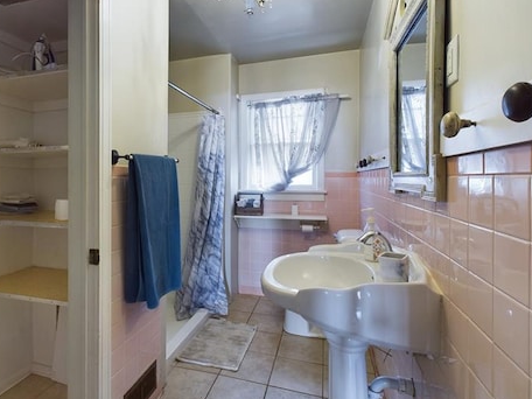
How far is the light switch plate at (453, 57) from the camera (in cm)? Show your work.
Edge pixels: (453, 37), (451, 85)
Physical size ≈ 12.8 cm
Size in pixels = √((453 − 451)² + (85 − 37)²) = 48 px
Focal length ≈ 300 px
Distance from the camera = focal length × physical size / size in pixels = 300 × 12.8 / 48 = 80.0 cm
